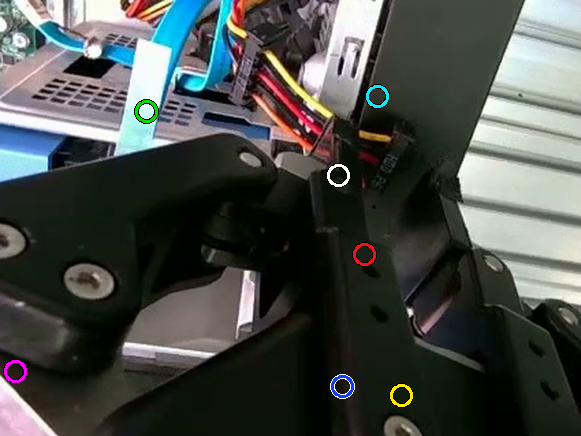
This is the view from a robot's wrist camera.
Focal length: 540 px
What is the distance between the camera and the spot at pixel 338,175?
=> About 12.4 cm.
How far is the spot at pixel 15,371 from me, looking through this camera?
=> About 6.7 cm.
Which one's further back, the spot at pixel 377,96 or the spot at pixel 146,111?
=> The spot at pixel 377,96.
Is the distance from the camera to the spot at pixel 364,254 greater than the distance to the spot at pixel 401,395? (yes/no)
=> Yes.
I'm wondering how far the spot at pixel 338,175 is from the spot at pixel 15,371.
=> About 7.7 cm.
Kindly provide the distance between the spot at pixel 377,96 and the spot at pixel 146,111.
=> About 6.6 cm.
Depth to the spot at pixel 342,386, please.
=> About 7.0 cm.
